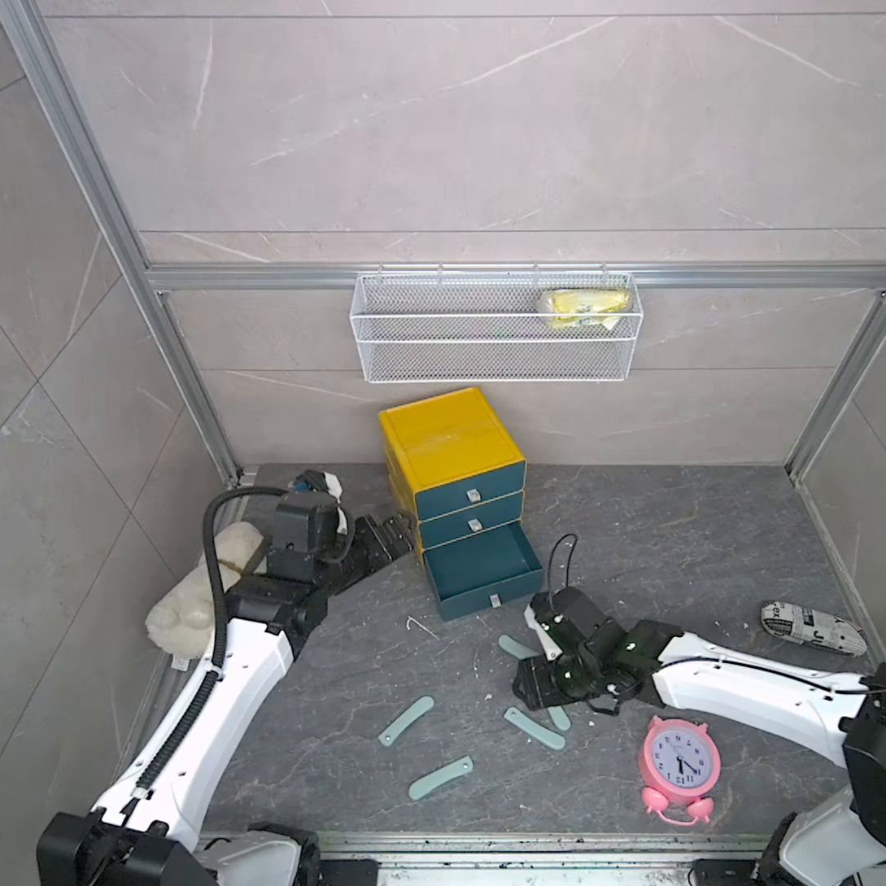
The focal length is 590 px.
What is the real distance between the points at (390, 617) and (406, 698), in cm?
14.9
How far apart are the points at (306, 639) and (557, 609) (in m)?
0.27
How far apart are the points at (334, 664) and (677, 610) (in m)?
0.58
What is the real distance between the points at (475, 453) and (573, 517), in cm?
29.6
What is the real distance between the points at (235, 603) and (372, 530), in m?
0.19
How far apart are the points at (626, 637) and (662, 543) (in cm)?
50.2
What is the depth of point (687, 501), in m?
1.18
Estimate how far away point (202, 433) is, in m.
1.16
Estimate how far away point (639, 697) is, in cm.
61.6
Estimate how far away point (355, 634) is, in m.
0.99
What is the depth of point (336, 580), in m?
0.64
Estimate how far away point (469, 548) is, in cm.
101.5
